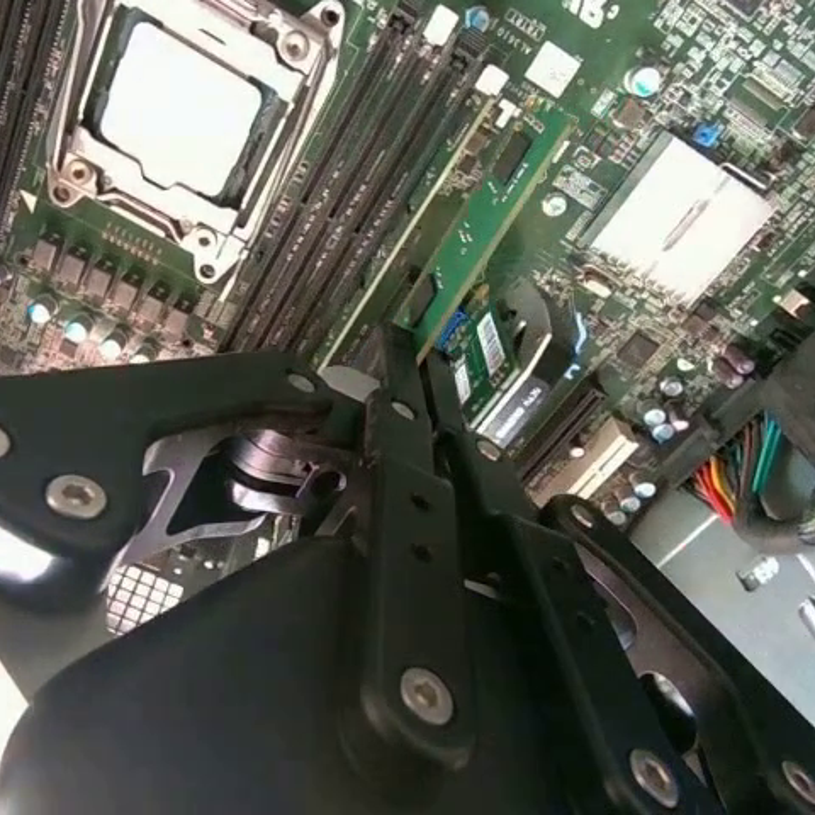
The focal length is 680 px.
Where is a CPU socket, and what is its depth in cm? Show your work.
Location: (196, 97)
Endpoints: (65, 92), (301, 149)
Size in the image = √((301 − 65)² + (149 − 92)²) = 243 px
Real size ≈ 7.7 cm
Distance = focal length × real size ÷ size in the image = 680 × 7.7 ÷ 243 = 21.5 cm
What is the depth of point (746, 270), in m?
0.237
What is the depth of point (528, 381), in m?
0.186
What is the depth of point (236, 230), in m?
0.238
